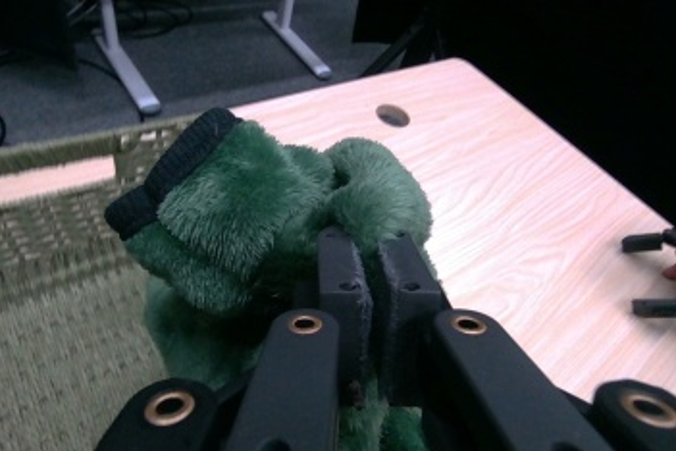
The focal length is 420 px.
Query: For someone being photographed and looking back at this camera, is the fluffy green garment near column 232, row 207 on their left or right?
a. left
b. right
Result: b. right
Query: If the camera swivels sideways, in which direction, left or right, does the dark ribbed cuff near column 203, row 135 get centred before it is lost?
a. right
b. left
Result: b. left
Query: To drag the dark ribbed cuff away from the centre of the photo, which way should it be pulled, left or right?
a. right
b. left
Result: b. left
